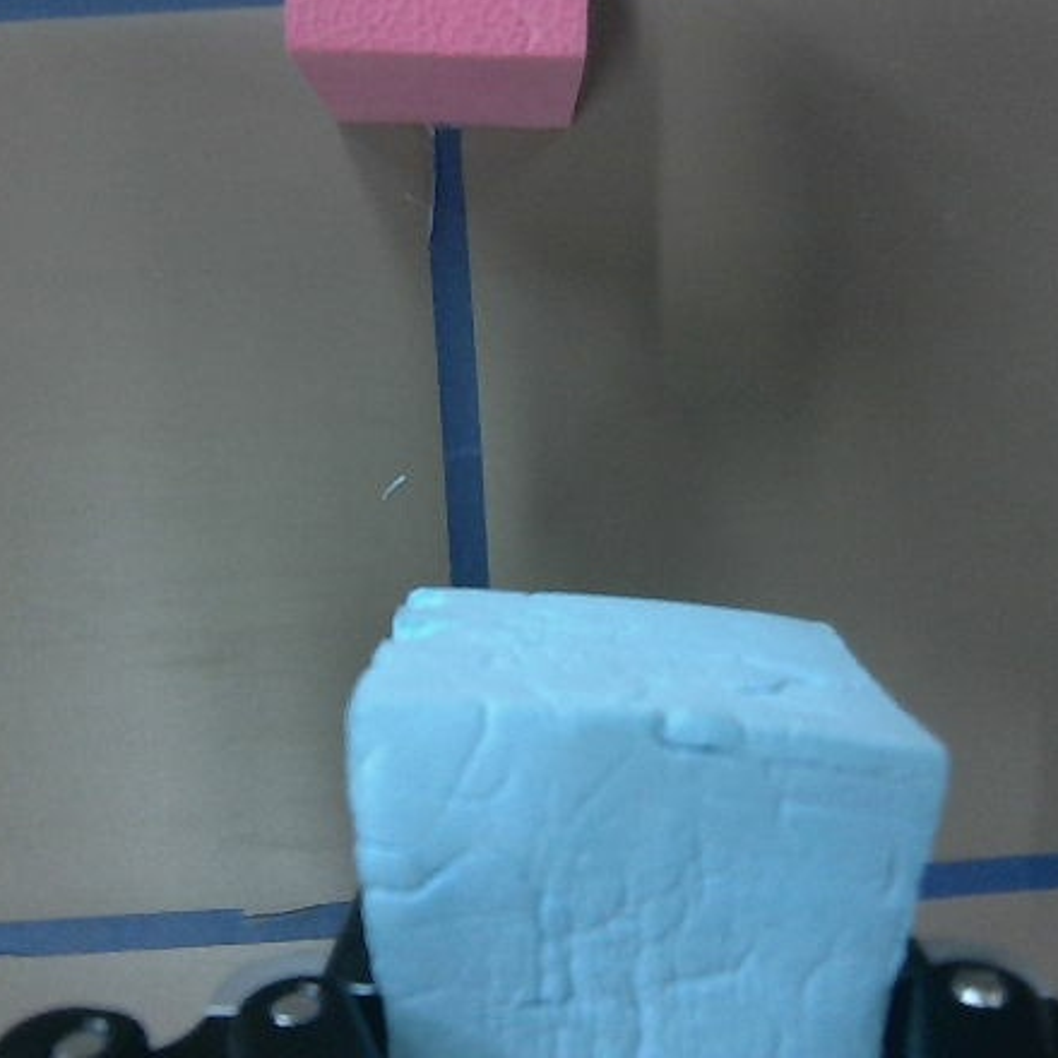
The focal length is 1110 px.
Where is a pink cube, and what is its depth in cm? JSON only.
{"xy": [431, 13], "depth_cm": 21.9}
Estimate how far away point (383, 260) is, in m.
0.282
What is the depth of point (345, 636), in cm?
29.0
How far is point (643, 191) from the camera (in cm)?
28.1
